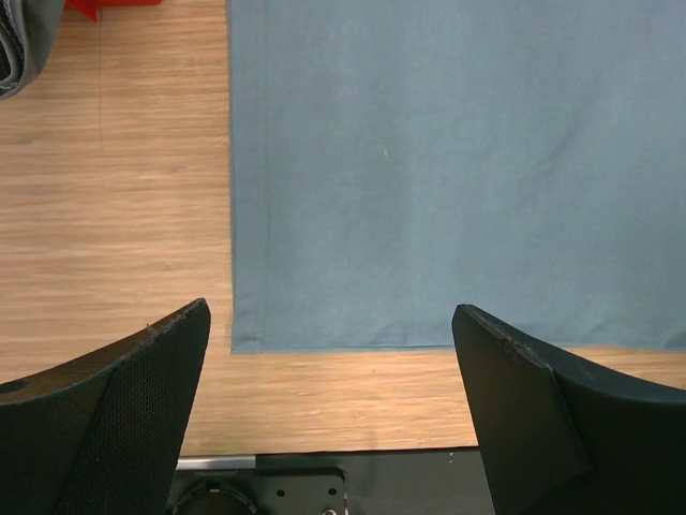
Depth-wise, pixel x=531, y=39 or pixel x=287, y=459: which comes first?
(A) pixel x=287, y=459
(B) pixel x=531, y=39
B
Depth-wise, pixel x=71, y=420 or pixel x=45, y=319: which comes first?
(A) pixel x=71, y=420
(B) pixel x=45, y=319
A
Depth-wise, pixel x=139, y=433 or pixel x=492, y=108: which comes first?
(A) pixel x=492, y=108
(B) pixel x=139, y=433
B
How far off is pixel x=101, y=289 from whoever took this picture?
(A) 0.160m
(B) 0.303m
B
